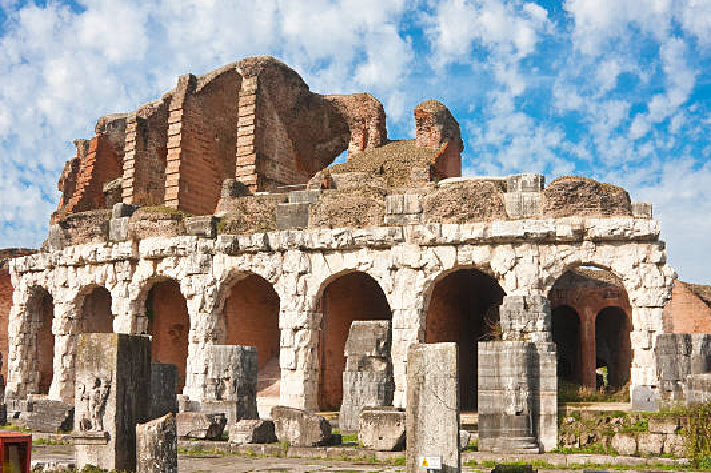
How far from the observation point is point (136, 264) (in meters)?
19.6

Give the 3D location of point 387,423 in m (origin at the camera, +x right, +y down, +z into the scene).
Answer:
(0.47, 2.74, 11.41)

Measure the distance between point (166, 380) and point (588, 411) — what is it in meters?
7.10

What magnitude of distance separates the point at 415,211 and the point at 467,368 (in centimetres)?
587

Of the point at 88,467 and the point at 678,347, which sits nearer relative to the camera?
the point at 88,467

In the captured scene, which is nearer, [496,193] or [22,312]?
[496,193]

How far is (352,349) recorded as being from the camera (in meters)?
14.0

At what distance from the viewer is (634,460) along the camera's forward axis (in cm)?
1088

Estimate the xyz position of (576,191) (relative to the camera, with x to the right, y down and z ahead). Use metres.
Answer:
(4.57, -0.94, 16.23)

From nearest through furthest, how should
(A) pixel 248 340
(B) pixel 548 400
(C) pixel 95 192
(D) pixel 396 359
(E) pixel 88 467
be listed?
(E) pixel 88 467
(B) pixel 548 400
(D) pixel 396 359
(A) pixel 248 340
(C) pixel 95 192

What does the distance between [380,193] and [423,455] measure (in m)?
12.5

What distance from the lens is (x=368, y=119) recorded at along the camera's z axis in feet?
82.3

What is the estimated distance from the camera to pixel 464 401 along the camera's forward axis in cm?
2014

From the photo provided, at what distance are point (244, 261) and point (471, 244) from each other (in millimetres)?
5304

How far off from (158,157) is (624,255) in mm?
14538

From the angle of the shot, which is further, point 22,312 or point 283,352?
point 22,312

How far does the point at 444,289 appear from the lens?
65.1 ft

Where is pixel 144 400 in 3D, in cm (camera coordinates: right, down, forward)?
(-193, 150, 710)

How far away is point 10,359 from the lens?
849 inches

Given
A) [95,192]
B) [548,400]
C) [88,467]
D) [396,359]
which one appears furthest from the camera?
[95,192]

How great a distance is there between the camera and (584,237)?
15.8 m

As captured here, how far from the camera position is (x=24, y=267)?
21.9 metres

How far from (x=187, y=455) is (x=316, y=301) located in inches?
236
